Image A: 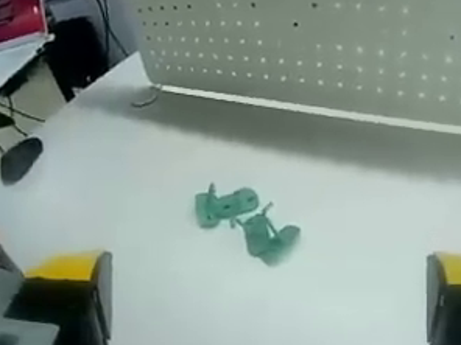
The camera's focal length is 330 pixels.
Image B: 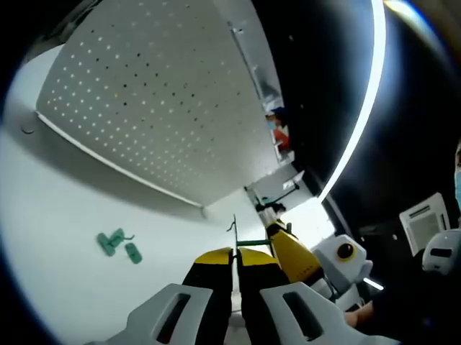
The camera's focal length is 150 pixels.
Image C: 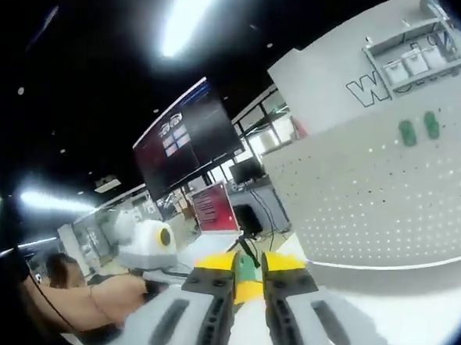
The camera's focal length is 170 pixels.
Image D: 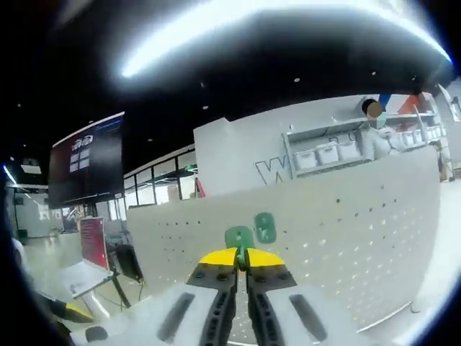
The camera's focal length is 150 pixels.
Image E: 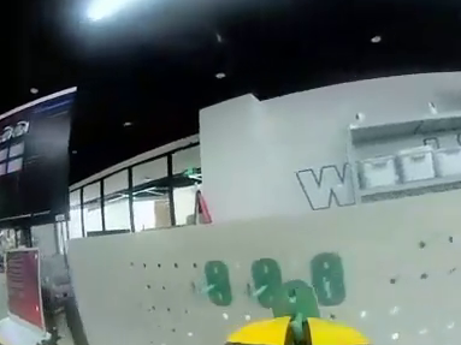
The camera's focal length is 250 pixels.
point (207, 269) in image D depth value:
0.070 m
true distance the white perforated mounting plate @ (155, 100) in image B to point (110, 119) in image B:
0.099 m
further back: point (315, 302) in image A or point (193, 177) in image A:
point (193, 177) in image A
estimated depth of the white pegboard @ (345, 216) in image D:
0.161 m
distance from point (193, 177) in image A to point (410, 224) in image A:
0.244 m
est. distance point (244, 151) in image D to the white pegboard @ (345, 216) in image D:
2.713 m
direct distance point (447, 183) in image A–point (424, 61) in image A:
0.136 m
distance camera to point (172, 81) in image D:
1.680 m
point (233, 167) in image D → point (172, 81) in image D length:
1.800 m
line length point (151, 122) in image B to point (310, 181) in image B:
5.684 m
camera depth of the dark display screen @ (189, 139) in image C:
0.663 m
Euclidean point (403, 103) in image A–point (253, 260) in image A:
0.248 m
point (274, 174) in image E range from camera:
2.793 m
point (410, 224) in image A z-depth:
0.278 m
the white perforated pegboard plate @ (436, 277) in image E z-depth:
0.133 m
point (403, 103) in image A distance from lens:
0.346 m
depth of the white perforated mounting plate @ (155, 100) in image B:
0.222 m
